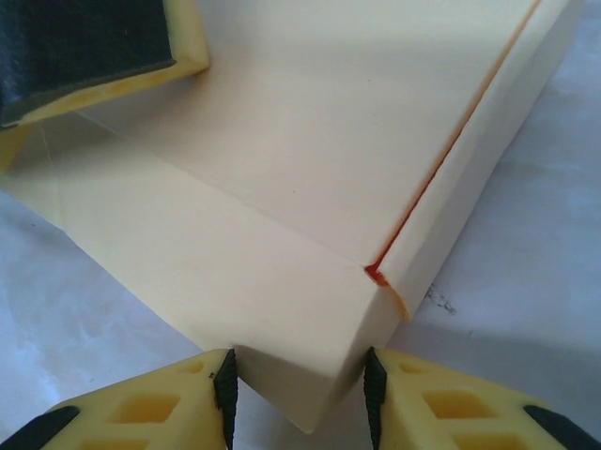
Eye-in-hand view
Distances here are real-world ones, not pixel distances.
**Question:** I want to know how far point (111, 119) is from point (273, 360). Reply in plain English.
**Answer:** Close to 0.093 meters.

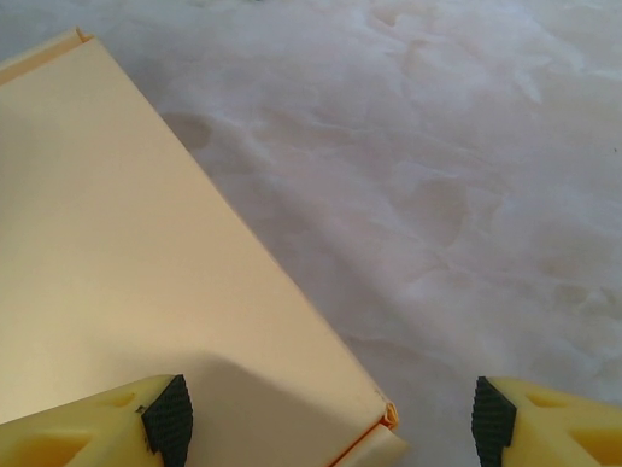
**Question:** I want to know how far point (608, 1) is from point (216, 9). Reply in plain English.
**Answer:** Close to 0.175 meters.

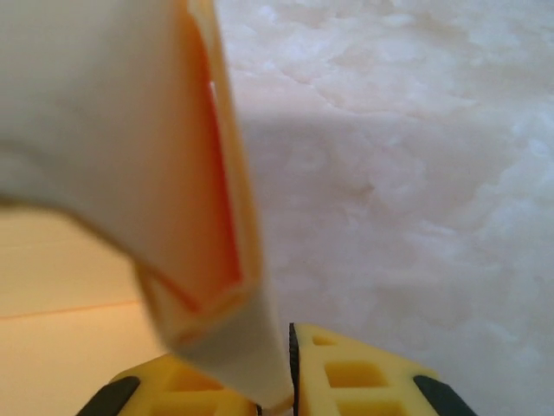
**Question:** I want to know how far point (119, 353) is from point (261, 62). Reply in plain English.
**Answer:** Close to 0.155 meters.

